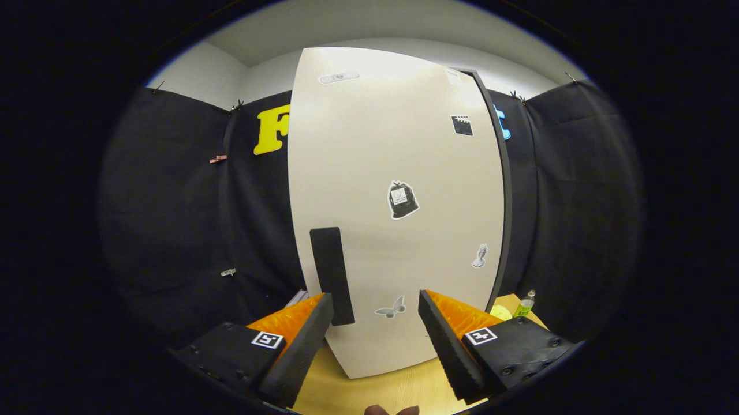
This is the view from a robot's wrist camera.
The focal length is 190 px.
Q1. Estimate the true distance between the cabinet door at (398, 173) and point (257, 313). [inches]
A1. 45 in

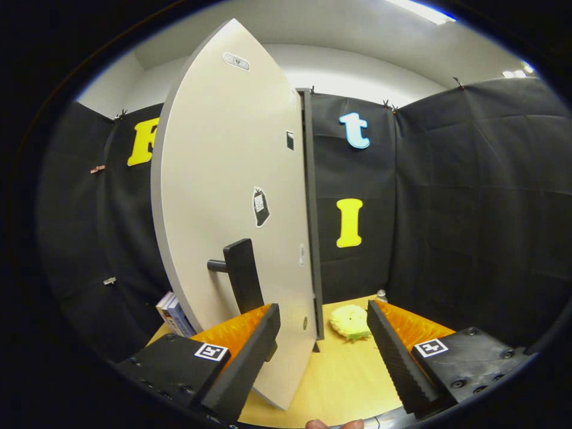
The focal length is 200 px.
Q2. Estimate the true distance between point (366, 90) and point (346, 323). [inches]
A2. 50 in

